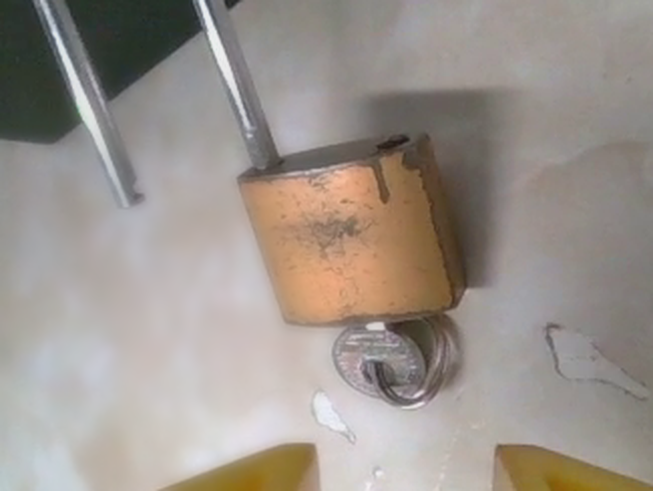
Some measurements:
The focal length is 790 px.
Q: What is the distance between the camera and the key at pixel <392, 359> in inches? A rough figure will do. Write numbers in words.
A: five inches
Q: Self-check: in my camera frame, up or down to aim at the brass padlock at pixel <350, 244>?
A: up
